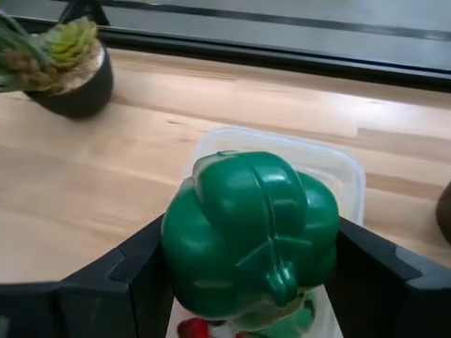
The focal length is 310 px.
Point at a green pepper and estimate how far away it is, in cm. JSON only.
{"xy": [250, 230], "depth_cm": 6.7}
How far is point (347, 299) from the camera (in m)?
0.081
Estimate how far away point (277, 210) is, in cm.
6.8
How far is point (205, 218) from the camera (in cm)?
7.2
